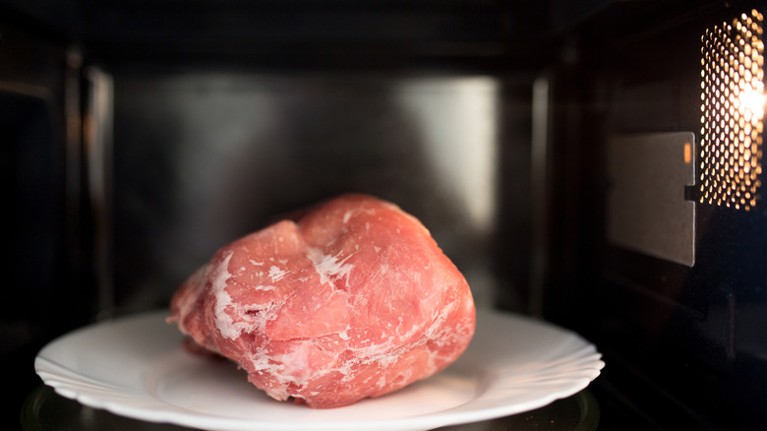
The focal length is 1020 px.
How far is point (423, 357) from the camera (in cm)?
48.0
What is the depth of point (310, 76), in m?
0.60
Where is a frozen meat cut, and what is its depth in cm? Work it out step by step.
Location: (330, 304)
Edge pixels: (171, 310), (472, 301)
Size in pixels = √((472 − 171)² + (310 − 301)²) = 301 px
True size ≈ 13.5 cm
Distance = focal length × true size ÷ size in pixels = 1020 × 13.5 ÷ 301 = 45.7 cm
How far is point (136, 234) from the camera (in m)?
0.60
